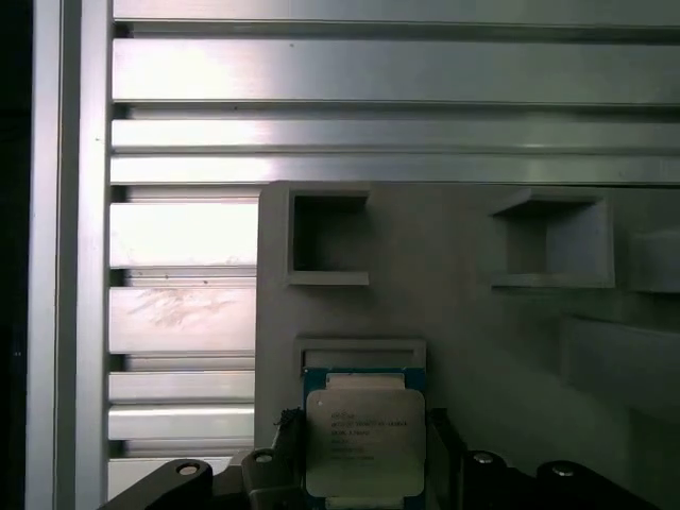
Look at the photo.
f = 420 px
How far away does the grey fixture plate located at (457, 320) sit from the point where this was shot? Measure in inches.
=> 7.7 inches
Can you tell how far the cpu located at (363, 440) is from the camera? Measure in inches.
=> 5.8 inches
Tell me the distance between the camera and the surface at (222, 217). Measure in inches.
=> 7.9 inches
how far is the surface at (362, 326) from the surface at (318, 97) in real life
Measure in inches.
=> 4.4 inches
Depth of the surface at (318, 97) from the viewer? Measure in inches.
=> 8.0 inches
